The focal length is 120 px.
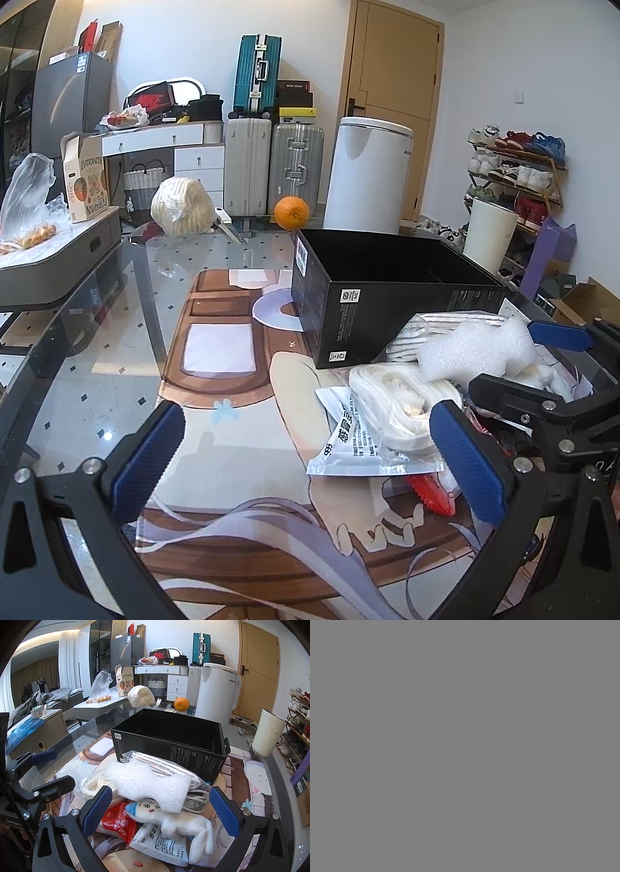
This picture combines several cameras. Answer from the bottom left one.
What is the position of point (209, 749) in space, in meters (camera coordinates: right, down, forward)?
(0.109, -0.011, 0.248)

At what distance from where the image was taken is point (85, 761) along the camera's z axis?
0.220 meters

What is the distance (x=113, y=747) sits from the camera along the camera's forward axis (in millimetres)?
263

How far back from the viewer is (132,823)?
11.8 centimetres

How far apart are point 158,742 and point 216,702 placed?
1.019ft

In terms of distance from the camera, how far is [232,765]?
22.7 centimetres

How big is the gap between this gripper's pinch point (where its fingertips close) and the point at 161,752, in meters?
0.053

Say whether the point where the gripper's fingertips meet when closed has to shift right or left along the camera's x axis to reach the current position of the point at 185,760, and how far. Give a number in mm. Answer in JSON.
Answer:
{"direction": "right", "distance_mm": 32}

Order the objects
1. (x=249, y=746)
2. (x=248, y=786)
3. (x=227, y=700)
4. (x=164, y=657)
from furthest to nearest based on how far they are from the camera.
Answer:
(x=164, y=657) → (x=227, y=700) → (x=249, y=746) → (x=248, y=786)

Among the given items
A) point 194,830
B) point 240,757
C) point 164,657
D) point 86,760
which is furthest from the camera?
point 164,657

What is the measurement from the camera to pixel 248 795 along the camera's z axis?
0.542ft

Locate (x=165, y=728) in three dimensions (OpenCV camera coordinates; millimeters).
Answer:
(10, -60, 268)

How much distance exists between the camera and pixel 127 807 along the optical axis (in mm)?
115

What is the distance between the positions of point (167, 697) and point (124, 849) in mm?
2129

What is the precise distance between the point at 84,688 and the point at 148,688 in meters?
3.140

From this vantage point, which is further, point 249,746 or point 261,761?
point 249,746

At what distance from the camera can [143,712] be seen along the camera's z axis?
257 millimetres

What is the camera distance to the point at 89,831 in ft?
0.185

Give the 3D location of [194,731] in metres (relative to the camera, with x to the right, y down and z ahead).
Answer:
(0.073, -0.050, 0.248)

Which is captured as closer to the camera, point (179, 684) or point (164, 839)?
point (164, 839)

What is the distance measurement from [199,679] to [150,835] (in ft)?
6.405

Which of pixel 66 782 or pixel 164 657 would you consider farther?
pixel 164 657

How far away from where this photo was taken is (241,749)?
284 mm

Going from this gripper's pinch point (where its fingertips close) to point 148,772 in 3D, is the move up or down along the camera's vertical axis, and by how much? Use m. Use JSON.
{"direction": "up", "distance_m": 0.019}

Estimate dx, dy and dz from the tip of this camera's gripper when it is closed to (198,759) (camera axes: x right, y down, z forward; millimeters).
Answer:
(48, -30, 20)

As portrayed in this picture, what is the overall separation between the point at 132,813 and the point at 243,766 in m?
0.252

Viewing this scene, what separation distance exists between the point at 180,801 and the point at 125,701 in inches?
46.18
